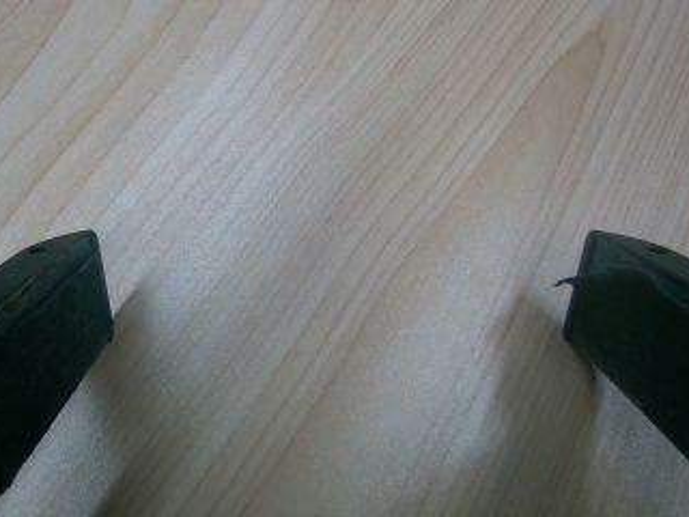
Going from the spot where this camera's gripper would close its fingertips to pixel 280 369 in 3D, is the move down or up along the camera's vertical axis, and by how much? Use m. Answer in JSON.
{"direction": "down", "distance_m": 0.020}

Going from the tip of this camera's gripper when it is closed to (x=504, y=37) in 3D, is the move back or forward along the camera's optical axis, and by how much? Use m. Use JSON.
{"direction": "forward", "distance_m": 0.018}

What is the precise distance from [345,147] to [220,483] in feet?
0.253

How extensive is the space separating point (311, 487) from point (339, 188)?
2.47 inches

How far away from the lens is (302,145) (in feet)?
0.367

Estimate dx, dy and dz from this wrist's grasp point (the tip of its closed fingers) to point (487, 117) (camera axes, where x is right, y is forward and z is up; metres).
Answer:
(0.035, 0.007, 0.037)

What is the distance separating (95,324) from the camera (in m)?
0.076

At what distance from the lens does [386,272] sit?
0.101m

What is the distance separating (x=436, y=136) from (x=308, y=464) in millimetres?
79

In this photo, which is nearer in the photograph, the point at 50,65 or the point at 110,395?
the point at 110,395

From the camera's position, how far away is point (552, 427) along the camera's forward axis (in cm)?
9.2

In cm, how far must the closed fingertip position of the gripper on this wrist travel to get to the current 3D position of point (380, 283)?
1.4

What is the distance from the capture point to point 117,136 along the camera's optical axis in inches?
4.29

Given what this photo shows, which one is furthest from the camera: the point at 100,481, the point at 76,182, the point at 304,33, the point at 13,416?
the point at 304,33

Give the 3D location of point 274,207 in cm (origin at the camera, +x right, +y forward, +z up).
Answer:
(-1.6, 10.5, 1.1)

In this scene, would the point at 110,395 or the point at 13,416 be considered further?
the point at 110,395

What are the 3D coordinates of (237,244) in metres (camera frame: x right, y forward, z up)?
(-0.023, 0.101, 0.003)

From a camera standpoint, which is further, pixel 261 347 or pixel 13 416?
pixel 261 347

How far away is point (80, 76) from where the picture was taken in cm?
11.5

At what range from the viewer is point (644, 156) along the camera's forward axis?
0.119m

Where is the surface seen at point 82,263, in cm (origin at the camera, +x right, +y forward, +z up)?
(-4.2, 7.2, -0.1)

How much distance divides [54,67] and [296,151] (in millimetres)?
69

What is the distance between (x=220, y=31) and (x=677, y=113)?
0.393 feet

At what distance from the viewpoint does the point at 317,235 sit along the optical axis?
103 millimetres

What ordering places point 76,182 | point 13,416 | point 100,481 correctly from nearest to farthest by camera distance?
point 13,416
point 100,481
point 76,182

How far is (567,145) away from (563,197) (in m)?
0.015

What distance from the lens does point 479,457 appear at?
0.089m
